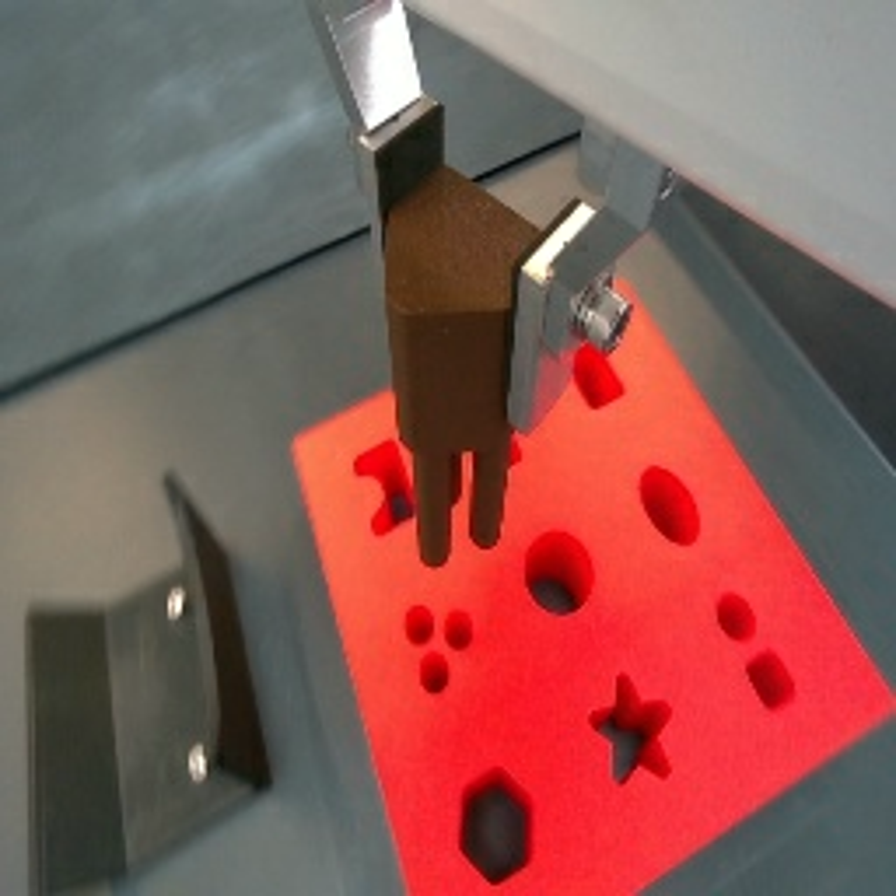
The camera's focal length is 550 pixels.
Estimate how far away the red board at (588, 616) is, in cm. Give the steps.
Physical size ≈ 23.0 cm
Edges: (358, 694), (796, 546)
Size in the image = √((796 - 358)² + (694 - 546)²) = 462 px
Depth = focal length · physical size / size in the image = 550 · 23.0 / 462 = 27.4 cm
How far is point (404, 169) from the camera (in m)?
0.141
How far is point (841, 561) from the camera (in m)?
0.326
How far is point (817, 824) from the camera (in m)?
0.273
